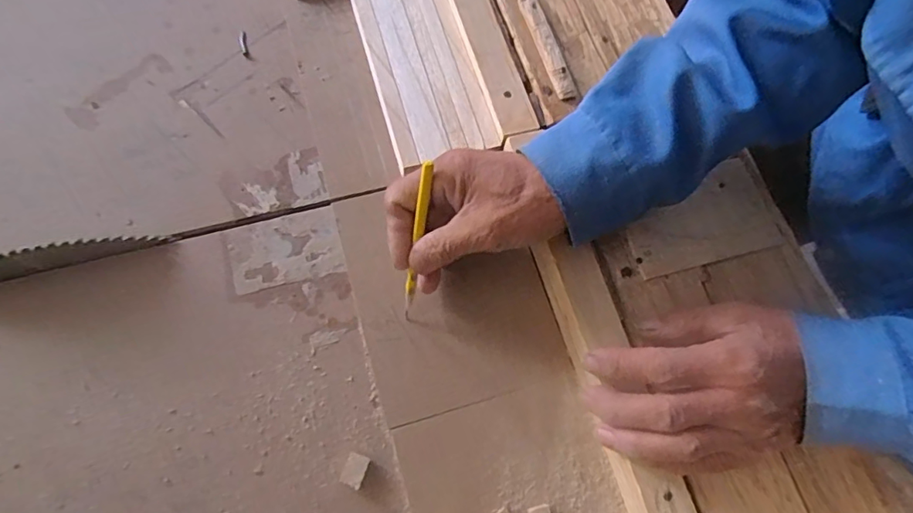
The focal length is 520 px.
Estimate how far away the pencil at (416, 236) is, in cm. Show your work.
Edges: (430, 160), (407, 319)
Physical span across the view ≈ 10.9 cm
Span in the image = √((430 − 407)² + (319 − 160)²) = 161 px
Distance = focal length × physical span ÷ span in the image = 520 × 10.9 ÷ 161 = 35.2 cm
